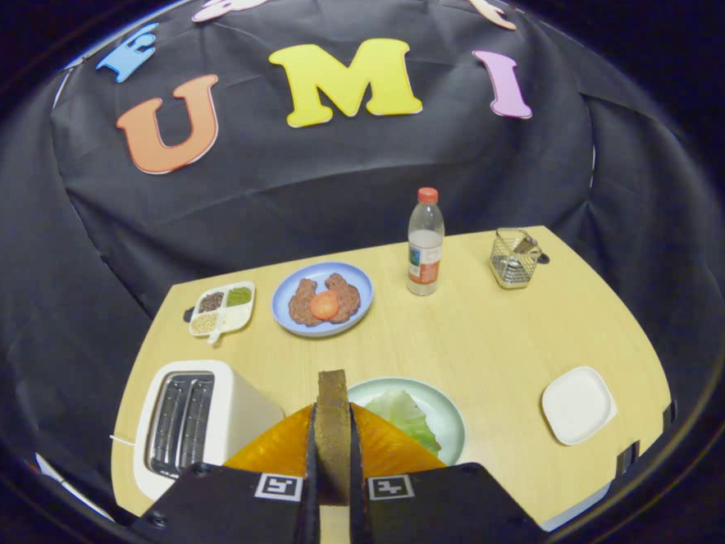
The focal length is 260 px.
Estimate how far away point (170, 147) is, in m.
0.50
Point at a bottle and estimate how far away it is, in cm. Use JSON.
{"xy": [427, 221], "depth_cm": 39.9}
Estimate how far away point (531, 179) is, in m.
0.64
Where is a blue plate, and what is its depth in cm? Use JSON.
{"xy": [326, 268], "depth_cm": 60.0}
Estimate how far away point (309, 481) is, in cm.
6.5
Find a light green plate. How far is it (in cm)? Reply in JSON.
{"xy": [435, 404], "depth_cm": 31.8}
